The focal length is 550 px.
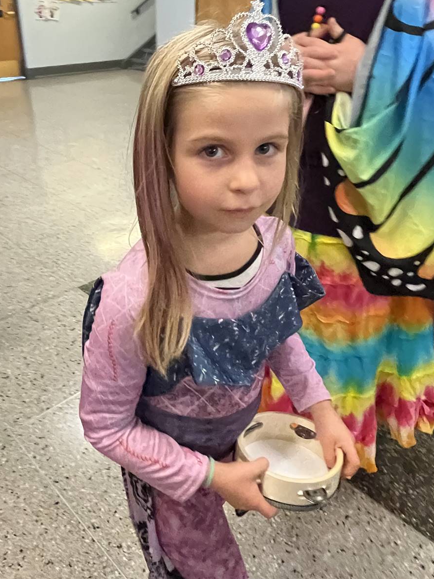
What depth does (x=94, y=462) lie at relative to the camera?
5.05 feet

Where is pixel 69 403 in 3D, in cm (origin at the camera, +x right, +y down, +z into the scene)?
(-46, 36, 172)

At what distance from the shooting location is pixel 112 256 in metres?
2.56

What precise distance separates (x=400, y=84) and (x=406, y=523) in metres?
1.08

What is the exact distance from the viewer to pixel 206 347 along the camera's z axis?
71cm

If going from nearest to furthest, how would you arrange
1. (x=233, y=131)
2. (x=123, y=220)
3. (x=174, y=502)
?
(x=233, y=131), (x=174, y=502), (x=123, y=220)

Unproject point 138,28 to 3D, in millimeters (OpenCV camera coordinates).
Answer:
(-1257, -4203, 8460)

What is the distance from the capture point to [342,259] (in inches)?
44.8

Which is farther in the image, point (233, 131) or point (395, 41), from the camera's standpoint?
point (395, 41)

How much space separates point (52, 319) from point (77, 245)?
0.66 meters

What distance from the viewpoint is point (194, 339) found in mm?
699

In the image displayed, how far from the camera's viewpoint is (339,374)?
4.12 feet

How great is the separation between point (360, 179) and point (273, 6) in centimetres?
41

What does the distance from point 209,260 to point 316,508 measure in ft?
1.26

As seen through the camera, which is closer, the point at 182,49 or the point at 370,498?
the point at 182,49

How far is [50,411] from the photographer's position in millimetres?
1687

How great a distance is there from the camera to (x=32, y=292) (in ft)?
7.42

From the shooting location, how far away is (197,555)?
0.88 m

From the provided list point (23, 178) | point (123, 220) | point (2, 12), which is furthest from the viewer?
point (2, 12)

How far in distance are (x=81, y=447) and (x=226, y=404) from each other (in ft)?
3.01

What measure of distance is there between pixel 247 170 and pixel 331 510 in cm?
115

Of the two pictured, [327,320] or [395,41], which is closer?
[395,41]

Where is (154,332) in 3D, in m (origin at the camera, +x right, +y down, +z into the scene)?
(-0.07, 0.05, 0.66)
